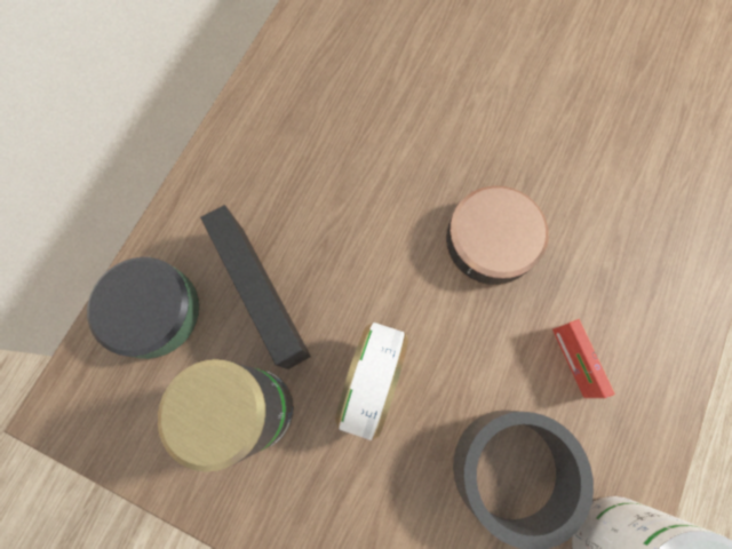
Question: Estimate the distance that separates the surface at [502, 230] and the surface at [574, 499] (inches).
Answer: 8.5

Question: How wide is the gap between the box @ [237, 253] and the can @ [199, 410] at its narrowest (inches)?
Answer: 0.4

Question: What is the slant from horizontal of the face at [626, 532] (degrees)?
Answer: 90

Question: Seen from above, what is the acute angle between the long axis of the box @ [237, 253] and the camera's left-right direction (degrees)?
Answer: 60

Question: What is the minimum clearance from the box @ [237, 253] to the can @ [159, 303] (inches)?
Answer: 1.6

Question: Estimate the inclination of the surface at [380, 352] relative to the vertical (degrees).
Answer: 64

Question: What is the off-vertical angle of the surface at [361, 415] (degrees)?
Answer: 51

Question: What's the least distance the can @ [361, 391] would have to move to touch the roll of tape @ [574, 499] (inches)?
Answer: 2.6

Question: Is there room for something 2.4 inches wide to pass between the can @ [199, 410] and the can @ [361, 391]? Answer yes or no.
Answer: No

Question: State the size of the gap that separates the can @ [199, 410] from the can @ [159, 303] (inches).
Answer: 2.1

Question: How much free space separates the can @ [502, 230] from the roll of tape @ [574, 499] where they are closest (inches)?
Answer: 4.3

